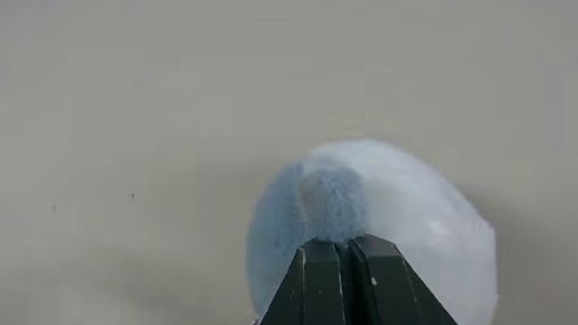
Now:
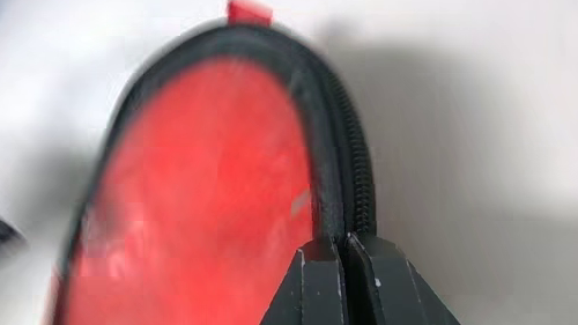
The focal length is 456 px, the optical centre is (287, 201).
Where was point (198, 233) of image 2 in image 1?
out of view
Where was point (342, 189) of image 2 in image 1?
moved
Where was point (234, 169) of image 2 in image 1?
out of view
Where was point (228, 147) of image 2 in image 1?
out of view
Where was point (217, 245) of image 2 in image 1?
out of view
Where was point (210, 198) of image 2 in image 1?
out of view
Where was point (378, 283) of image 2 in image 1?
on the gripper
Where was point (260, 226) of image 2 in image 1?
out of view
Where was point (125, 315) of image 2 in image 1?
out of view
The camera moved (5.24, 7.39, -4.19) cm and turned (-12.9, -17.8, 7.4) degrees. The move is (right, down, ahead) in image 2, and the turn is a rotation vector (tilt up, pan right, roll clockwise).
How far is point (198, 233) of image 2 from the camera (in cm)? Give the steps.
Match in image 1: out of view, so can't triangulate
Estimated depth: about 15.1 cm
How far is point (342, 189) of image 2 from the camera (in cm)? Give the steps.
Match in image 1: it moved, so can't triangulate
Estimated depth: about 10.3 cm
